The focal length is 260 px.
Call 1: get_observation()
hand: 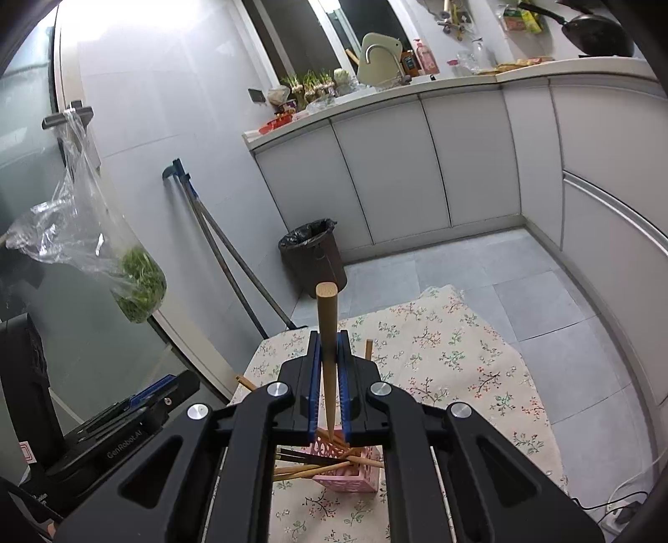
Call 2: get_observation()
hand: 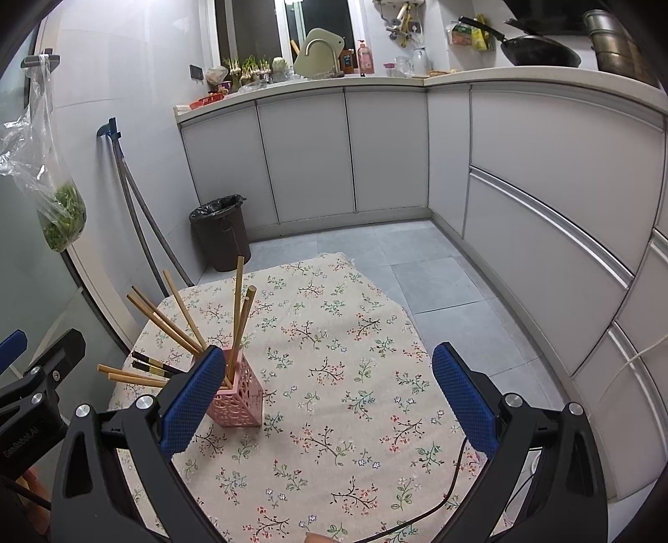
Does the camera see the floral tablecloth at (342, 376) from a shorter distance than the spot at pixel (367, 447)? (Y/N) N
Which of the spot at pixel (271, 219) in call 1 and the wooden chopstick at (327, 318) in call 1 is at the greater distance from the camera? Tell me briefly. I'd go with the spot at pixel (271, 219) in call 1.
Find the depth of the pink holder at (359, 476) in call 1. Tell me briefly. It's roughly 221mm from the lens.
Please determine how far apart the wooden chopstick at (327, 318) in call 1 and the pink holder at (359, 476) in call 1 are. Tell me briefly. I'd say 240mm.
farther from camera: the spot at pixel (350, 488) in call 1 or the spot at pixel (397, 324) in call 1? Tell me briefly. The spot at pixel (397, 324) in call 1 sits farther back.
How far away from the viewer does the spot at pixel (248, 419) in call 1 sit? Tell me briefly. Roughly 65mm from the viewpoint.
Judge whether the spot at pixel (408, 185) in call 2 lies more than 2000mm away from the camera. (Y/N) N
